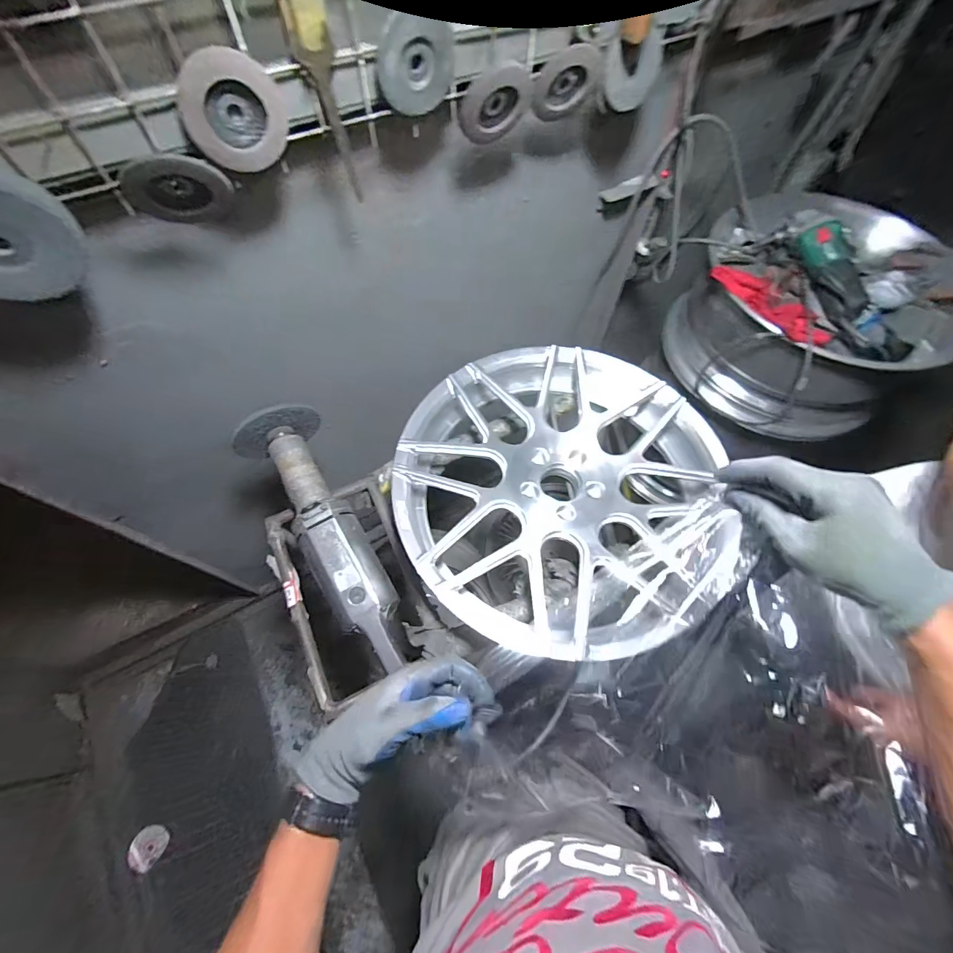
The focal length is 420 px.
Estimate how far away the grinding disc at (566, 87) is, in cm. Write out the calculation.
Opposite edges: (592, 45), (539, 118)
Actual size ≈ 11.7 cm
Size in the image = √((592 - 539)² + (118 - 45)²) = 90 px
Distance = focal length · actual size / size in the image = 420 · 11.7 / 90 = 54.6 cm
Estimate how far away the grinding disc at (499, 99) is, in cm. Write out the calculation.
Opposite edges: (525, 69), (465, 136)
Actual size ≈ 11.1 cm
Size in the image = √((525 - 465)² + (136 - 69)²) = 90 px
Distance = focal length · actual size / size in the image = 420 · 11.1 / 90 = 51.8 cm
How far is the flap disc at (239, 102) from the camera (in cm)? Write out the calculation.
Opposite edges: (232, 48), (232, 172)
Actual size ≈ 12.1 cm
Size in the image = 172 - 48 = 124 px
Distance = focal length · actual size / size in the image = 420 · 12.1 / 124 = 41.0 cm
